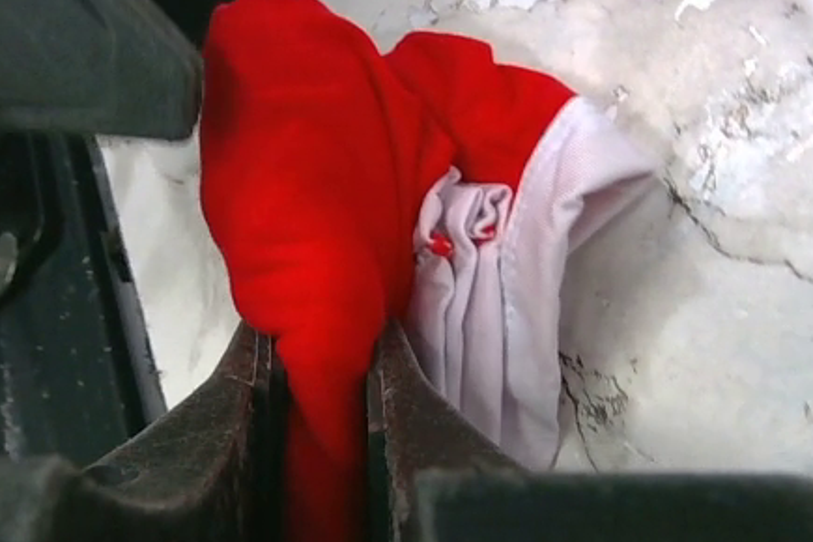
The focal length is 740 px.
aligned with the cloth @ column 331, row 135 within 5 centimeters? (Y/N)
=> Y.
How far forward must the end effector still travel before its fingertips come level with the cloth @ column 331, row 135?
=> Approx. 0.7 inches.
